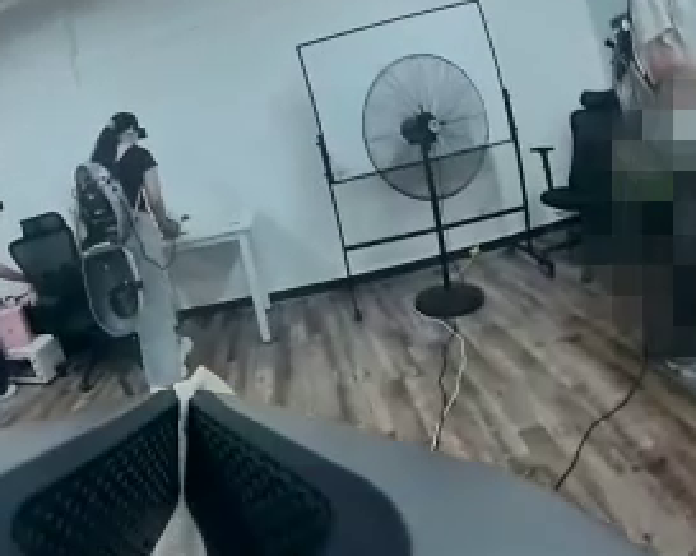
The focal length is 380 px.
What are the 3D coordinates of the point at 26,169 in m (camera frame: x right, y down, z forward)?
(-2.487, -0.808, 2.225)

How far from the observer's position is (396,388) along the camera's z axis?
1.839 metres

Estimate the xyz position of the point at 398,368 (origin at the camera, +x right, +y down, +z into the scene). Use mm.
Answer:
(254, 436, 1979)

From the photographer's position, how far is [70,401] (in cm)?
186.3

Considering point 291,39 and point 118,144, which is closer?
point 118,144

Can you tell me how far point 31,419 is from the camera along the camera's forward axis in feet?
5.526

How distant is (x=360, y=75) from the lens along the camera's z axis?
2.243 metres

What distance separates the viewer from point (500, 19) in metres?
2.564

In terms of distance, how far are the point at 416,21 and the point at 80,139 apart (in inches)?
99.91

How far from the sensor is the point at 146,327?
193.9cm

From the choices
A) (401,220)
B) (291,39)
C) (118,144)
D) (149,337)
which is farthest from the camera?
(401,220)

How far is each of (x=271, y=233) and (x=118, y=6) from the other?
211.4 cm

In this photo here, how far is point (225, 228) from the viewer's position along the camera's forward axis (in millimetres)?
2164

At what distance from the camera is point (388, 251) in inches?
118.37

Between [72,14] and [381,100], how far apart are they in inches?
95.63

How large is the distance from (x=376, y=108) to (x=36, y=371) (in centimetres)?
272.6

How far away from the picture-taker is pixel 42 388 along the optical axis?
197.4 centimetres

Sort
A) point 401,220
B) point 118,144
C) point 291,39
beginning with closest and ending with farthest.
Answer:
point 118,144 → point 291,39 → point 401,220

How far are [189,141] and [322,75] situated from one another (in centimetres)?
104.7

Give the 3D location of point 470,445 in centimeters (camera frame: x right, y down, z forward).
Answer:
(46.3, 60.0, 146.0)

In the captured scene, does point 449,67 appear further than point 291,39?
No

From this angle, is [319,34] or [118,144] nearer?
[118,144]

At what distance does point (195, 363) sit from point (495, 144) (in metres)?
2.317
